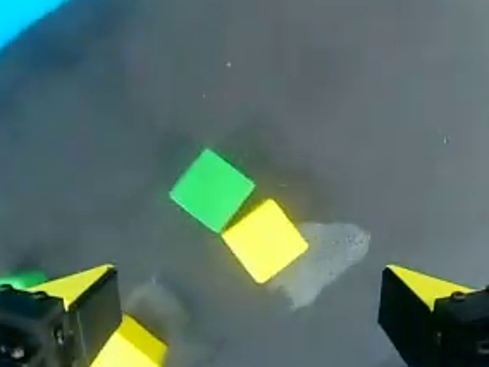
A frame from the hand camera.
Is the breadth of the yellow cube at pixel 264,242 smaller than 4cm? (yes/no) Yes.
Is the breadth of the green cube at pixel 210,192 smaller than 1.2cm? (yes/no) No.
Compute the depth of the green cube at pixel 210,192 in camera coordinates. About 16.5cm.
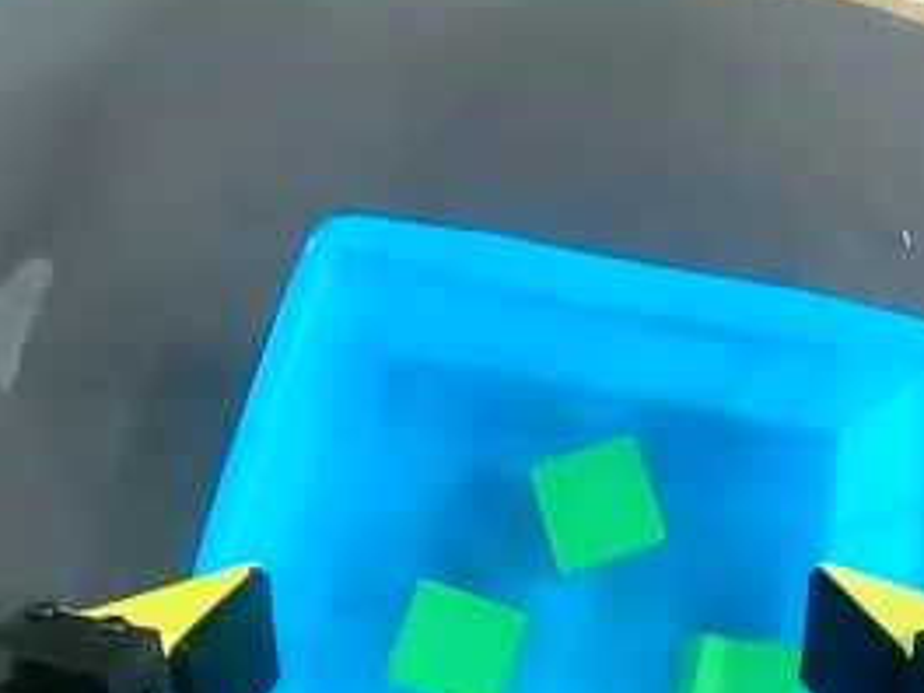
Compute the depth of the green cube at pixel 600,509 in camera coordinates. About 18.6cm.
